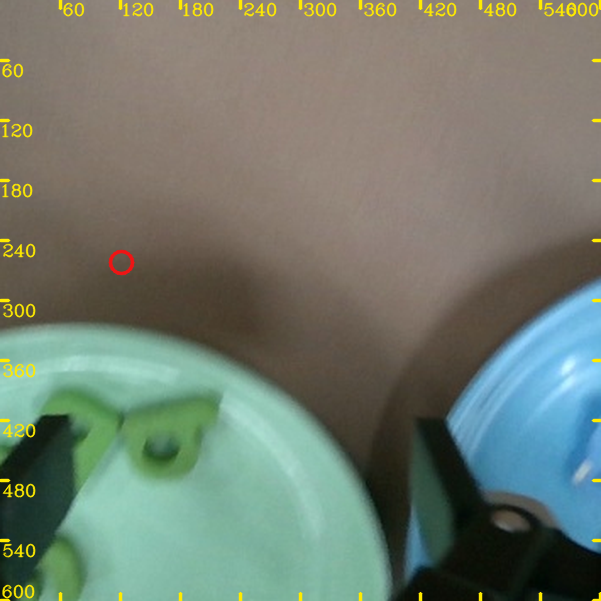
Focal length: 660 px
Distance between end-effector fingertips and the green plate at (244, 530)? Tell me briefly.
About 3.0 in.
